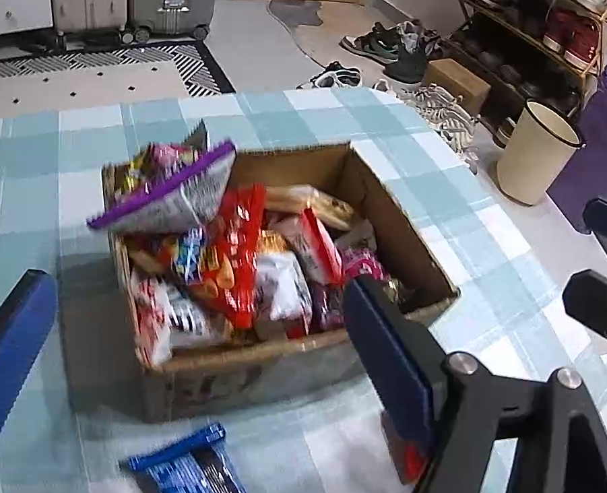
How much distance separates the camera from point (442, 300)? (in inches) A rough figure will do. 10 in
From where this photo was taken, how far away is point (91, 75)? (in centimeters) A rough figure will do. 119 cm
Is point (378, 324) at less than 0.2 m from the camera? Yes
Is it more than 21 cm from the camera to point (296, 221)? Yes
